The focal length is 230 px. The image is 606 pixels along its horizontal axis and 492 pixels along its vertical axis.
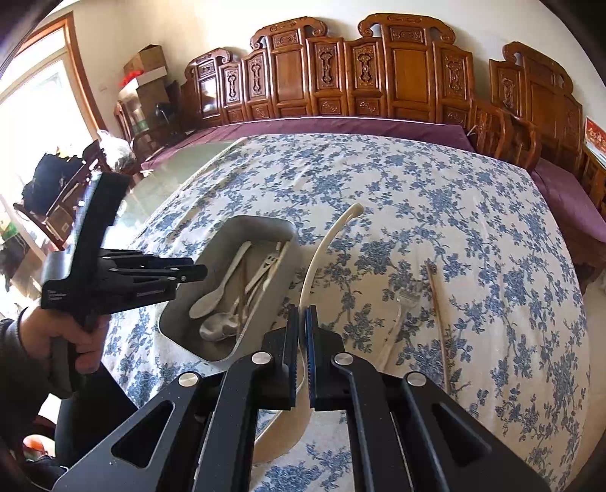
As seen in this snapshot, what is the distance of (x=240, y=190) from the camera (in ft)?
1.625

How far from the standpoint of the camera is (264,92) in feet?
4.032

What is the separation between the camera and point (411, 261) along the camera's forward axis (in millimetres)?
301

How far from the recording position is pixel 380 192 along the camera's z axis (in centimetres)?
41.4

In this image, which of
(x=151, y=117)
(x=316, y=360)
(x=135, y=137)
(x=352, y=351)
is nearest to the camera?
(x=316, y=360)

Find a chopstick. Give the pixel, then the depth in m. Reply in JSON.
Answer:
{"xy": [439, 322], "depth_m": 0.234}

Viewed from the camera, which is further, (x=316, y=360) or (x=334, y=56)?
(x=334, y=56)

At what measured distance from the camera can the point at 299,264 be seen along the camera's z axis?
0.331 meters

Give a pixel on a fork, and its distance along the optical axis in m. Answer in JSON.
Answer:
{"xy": [399, 317], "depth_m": 0.253}

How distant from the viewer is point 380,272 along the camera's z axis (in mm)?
300

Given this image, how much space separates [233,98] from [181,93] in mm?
639

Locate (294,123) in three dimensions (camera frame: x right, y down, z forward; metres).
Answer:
(-0.041, -0.733, 1.145)

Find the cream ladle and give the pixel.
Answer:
(310,275)

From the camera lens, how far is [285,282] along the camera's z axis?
0.971ft

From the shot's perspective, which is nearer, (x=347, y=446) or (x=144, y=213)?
(x=347, y=446)

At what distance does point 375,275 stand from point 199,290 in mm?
244

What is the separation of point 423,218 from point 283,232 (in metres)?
0.232

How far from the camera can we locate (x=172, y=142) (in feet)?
4.844

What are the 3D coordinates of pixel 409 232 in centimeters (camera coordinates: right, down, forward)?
(16.9, -3.7, 33.7)

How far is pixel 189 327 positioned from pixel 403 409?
0.303 m
